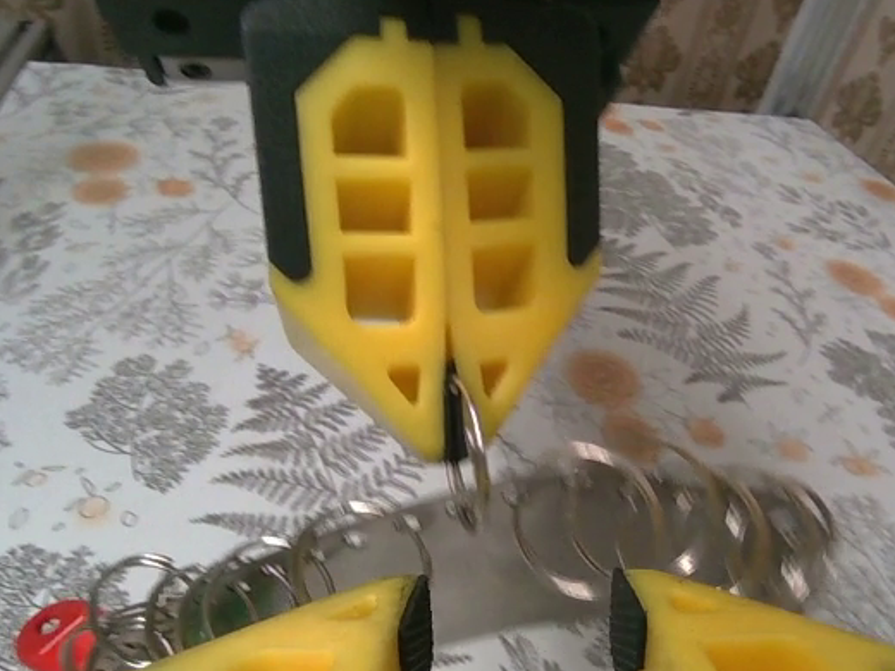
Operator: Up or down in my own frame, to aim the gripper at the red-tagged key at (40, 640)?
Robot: down
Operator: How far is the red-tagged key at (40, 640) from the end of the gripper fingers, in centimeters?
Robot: 18.6cm
